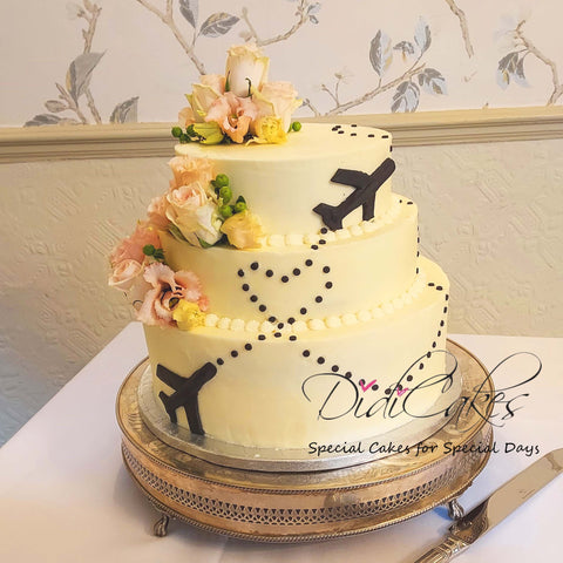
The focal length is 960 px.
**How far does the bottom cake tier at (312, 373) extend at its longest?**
29.4 cm.

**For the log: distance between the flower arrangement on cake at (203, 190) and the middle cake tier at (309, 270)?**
12.8 cm.

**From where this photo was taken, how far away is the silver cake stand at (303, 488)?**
89.4 cm.

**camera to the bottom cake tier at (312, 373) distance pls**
93.4 cm.

